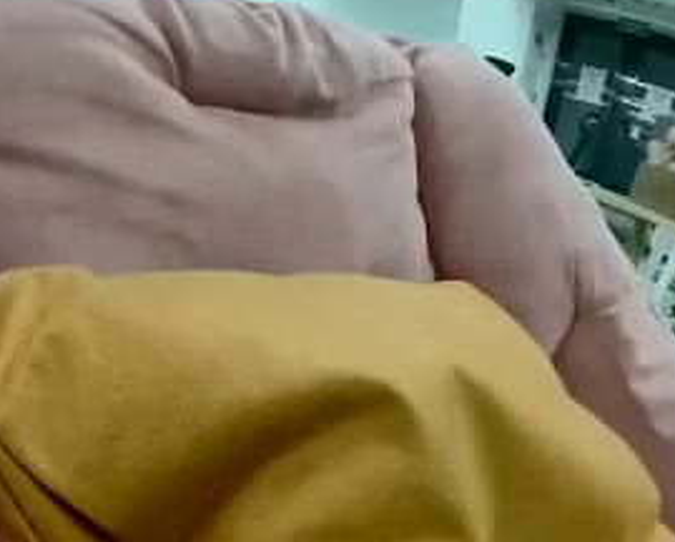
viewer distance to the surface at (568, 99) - 430.5 cm.
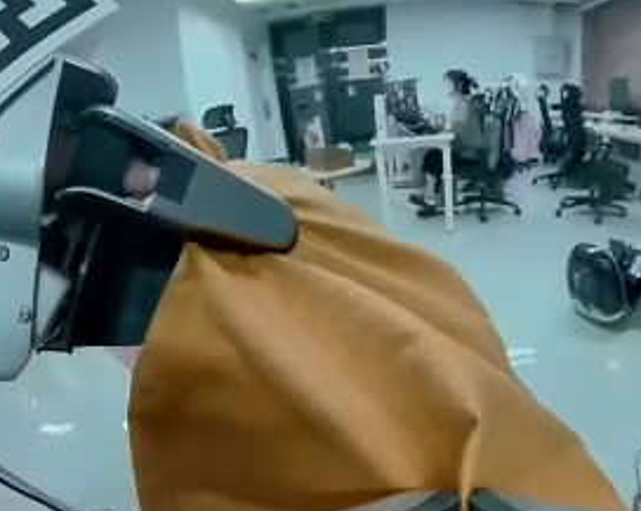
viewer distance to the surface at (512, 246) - 221.5 cm.
